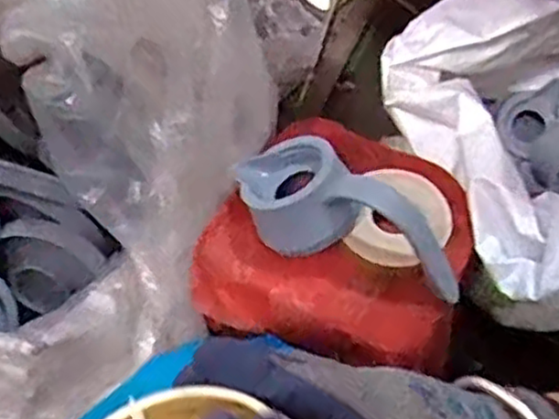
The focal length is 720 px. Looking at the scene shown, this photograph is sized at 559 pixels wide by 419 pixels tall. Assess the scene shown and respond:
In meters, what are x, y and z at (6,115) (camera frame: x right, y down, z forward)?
(-0.305, -0.105, 0.799)

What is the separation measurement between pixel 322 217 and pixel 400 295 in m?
0.096

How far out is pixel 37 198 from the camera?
2.381 feet

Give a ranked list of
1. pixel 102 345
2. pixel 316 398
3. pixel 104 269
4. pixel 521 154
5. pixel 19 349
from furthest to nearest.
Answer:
pixel 521 154, pixel 104 269, pixel 102 345, pixel 19 349, pixel 316 398

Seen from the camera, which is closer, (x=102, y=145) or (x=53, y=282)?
(x=102, y=145)

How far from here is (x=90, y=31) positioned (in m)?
0.576

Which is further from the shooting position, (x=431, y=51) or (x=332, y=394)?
(x=431, y=51)

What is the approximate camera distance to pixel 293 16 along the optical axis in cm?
128.6

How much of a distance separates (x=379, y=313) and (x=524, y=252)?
154mm

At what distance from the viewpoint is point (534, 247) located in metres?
0.632

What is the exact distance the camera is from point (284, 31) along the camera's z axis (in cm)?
126.5

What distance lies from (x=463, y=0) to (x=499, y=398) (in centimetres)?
48.5

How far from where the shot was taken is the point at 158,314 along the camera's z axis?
671mm

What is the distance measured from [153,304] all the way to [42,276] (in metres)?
0.153

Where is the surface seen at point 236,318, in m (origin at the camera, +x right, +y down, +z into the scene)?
(-0.039, 0.098, 0.645)

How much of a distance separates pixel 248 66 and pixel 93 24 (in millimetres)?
152

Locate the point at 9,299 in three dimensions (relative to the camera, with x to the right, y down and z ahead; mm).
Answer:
(-285, 95, 756)

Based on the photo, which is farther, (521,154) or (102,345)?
(521,154)

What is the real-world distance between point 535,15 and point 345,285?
0.322 meters

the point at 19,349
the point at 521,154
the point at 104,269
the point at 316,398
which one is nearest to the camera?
the point at 316,398

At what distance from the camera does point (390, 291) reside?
1.958 feet

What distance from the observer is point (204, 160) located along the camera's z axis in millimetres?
659

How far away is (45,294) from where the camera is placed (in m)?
0.767
